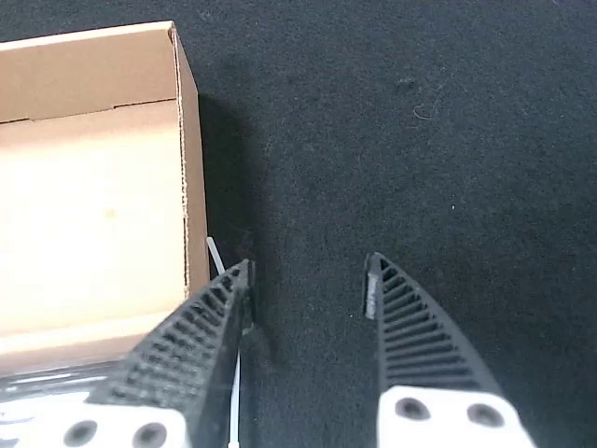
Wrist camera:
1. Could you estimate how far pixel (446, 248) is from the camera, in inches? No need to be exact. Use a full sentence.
The estimated depth of pixel (446, 248) from the camera is 8 in.
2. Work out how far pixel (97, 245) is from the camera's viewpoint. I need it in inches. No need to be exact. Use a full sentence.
From the lens, pixel (97, 245) is about 8 in away.
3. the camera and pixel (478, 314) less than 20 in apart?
yes
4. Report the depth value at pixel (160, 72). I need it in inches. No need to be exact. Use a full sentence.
Relative to the camera, pixel (160, 72) sits at a depth of 9 in.
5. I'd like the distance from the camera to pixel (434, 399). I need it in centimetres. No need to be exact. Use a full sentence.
Pixel (434, 399) sits 8 cm from the camera.
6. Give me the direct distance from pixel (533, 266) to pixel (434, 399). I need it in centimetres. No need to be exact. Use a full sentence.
From pixel (533, 266) to pixel (434, 399) it is 15 cm.
